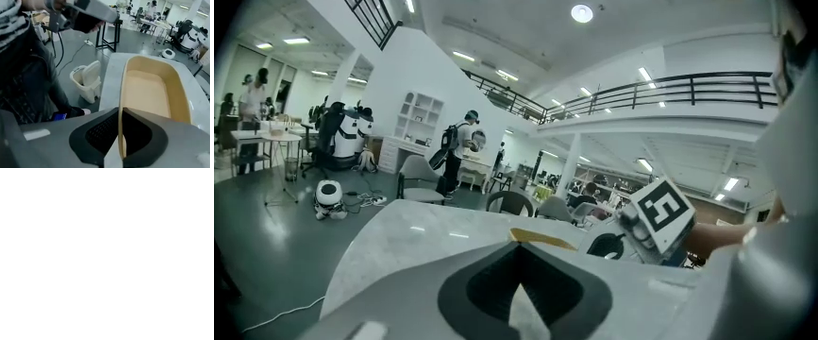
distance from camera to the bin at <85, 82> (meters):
0.6
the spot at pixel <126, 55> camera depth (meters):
0.5
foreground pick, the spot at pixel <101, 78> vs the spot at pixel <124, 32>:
spot at pixel <101, 78>
